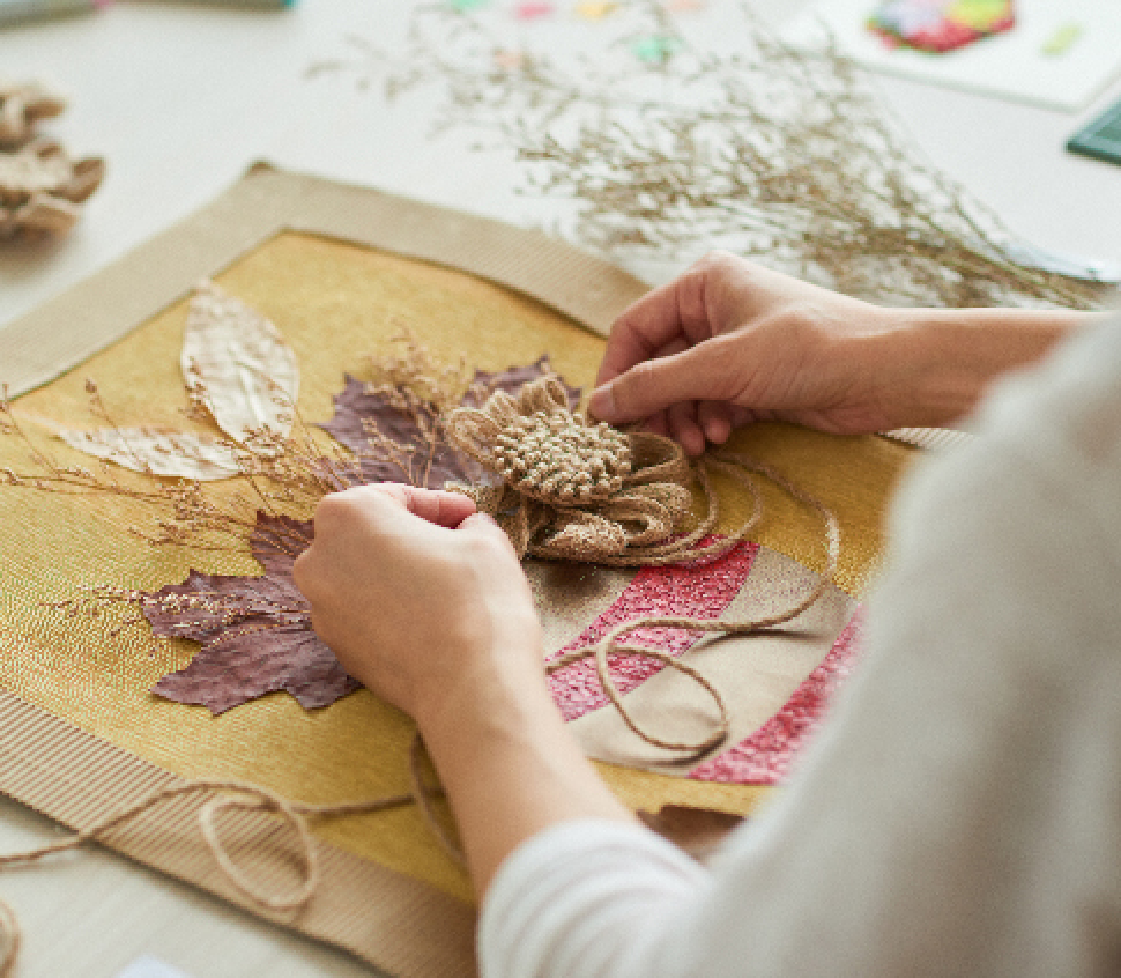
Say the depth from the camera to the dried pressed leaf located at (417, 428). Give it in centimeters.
74.6 centimeters
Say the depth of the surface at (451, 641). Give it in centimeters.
57.8 centimeters
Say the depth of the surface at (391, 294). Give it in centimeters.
83.8 centimeters
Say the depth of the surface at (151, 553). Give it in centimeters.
69.6 centimeters
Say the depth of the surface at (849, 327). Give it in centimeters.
69.0 centimeters
